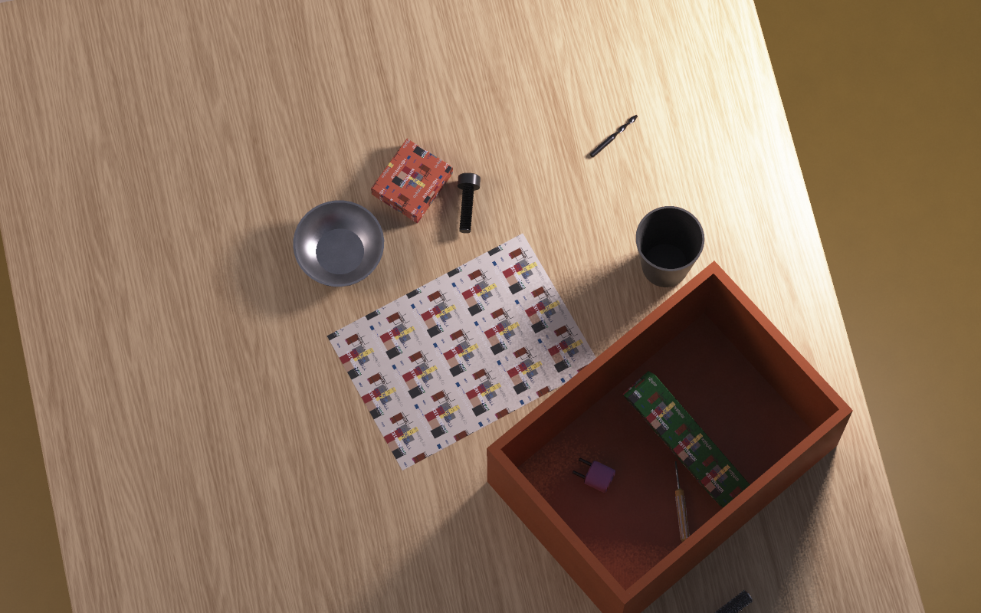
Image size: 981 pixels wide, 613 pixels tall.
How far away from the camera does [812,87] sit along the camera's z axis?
4.872 metres

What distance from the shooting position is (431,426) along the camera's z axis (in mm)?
3730

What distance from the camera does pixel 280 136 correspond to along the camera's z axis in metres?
3.854

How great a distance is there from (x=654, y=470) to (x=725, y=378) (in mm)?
157

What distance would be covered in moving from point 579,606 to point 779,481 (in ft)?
1.001

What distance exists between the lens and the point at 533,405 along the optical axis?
3739 millimetres

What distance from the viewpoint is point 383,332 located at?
3.769 metres

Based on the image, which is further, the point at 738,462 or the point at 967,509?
the point at 967,509

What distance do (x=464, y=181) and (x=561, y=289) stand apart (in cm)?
19.5

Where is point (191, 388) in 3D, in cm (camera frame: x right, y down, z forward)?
(-39.4, 10.8, 374.6)

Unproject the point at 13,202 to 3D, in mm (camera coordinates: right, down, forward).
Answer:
(-641, -140, 3825)

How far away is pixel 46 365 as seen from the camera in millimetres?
3756

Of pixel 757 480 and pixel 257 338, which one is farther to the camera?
pixel 257 338

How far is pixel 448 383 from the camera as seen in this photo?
374.8cm

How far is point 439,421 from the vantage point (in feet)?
12.244

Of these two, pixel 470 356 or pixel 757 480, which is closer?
pixel 757 480

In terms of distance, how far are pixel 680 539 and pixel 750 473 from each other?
0.421 feet
